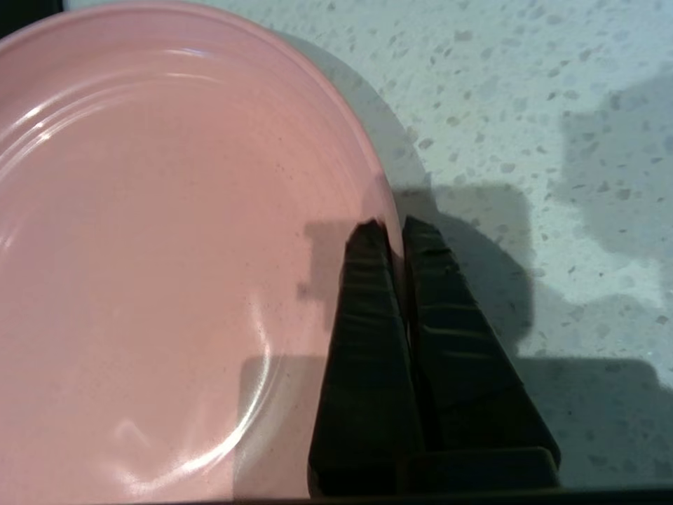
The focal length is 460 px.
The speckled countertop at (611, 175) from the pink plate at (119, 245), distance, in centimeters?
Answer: 17.7 centimeters.
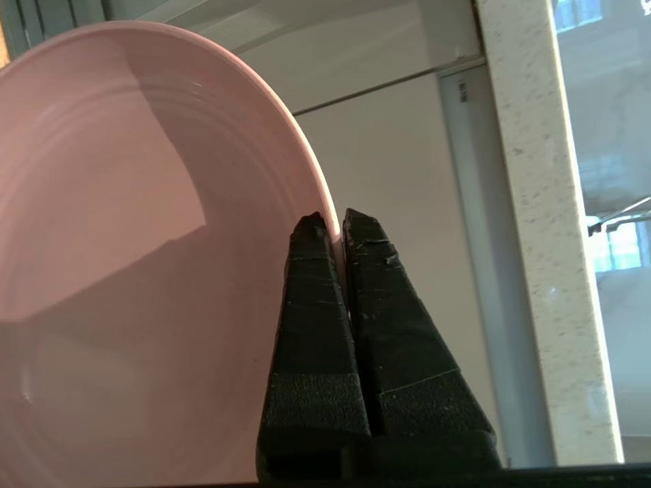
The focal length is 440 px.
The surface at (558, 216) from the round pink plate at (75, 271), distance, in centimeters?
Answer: 27.3 centimeters.
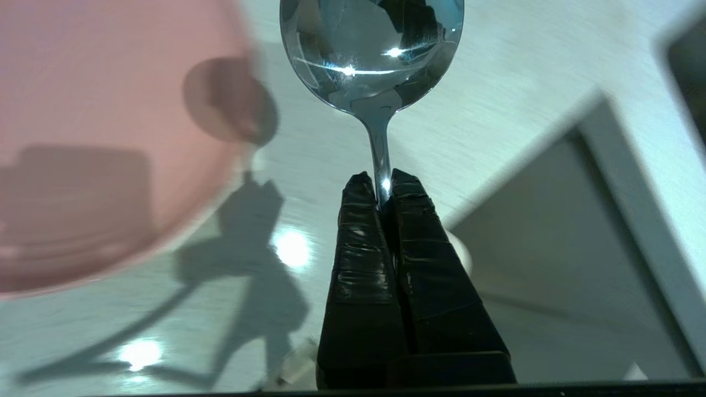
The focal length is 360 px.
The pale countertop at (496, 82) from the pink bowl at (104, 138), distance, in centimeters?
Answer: 25.1 centimeters.
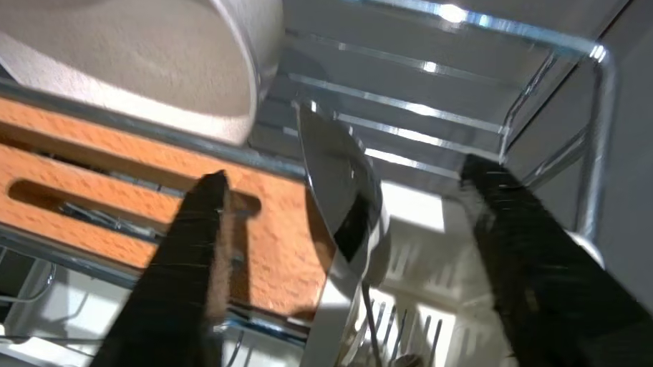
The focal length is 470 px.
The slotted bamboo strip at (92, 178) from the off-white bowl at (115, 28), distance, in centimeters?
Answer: 8.1 centimeters.
